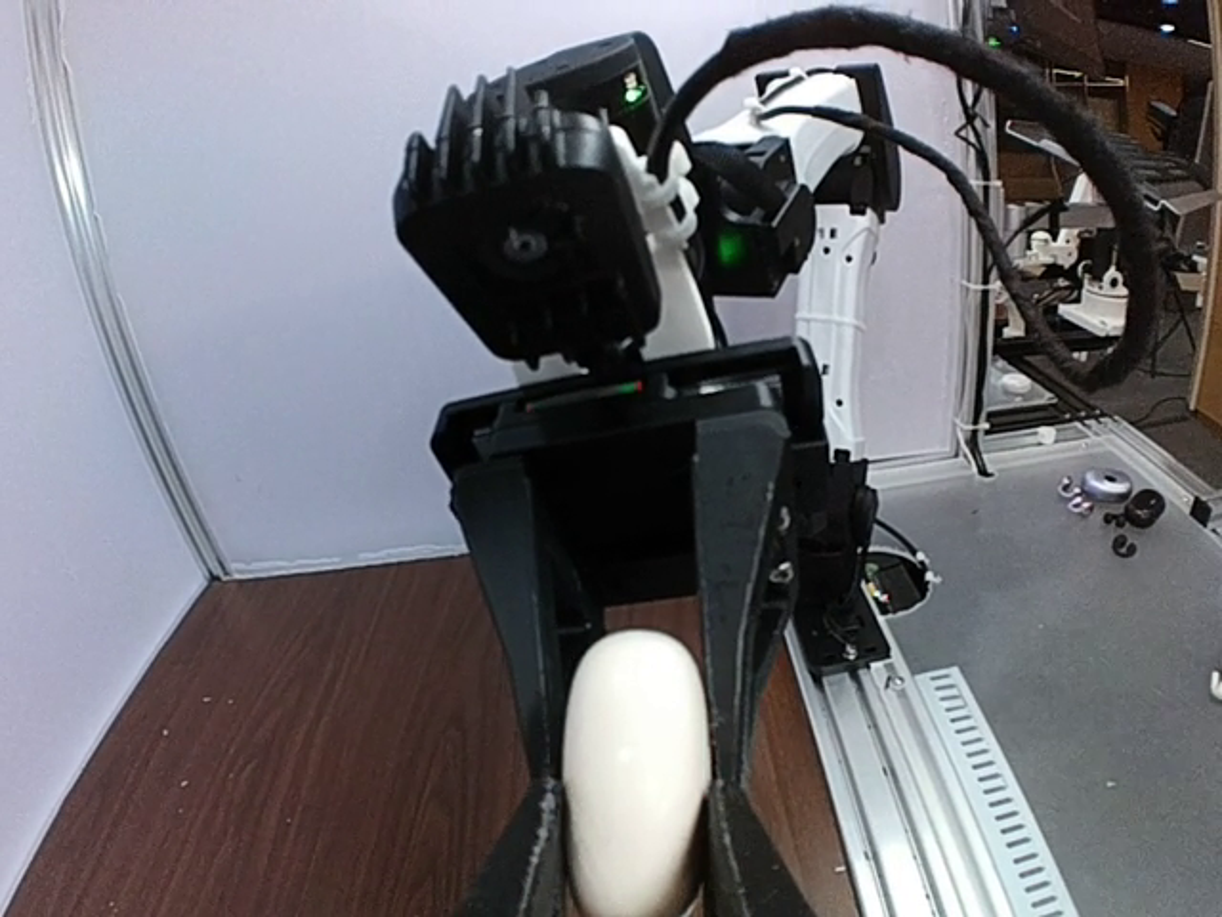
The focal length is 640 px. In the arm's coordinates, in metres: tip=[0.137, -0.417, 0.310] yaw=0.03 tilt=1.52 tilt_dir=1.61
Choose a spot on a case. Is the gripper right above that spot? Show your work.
Case: pixel (634, 767)
Going straight down, the gripper lands at: (635, 811)
Gap right in the picture ≈ 0.002 m
Gap up in the picture ≈ -0.002 m
Picture right, in the arm's axes = (cos(yaw), sin(yaw)) = (cos(0.03), sin(0.03)) = (1.000, 0.030)
Picture up, in the arm's axes = (-sin(yaw), cos(yaw)) = (-0.030, 1.000)
Move = gap right · picture right + gap up · picture up = 0.002 · (1.000, 0.030) + (-0.002) · (-0.030, 1.000) = (0.002, -0.002) m
New position = tip + move = (0.137, -0.417) + (0.002, -0.002) = (0.139, -0.419) m
Distance to move = √(0.002² + (-0.002)²) = 0.003 m
Lined up (within 0.02 m)? 0.003 < 0.02, so yes
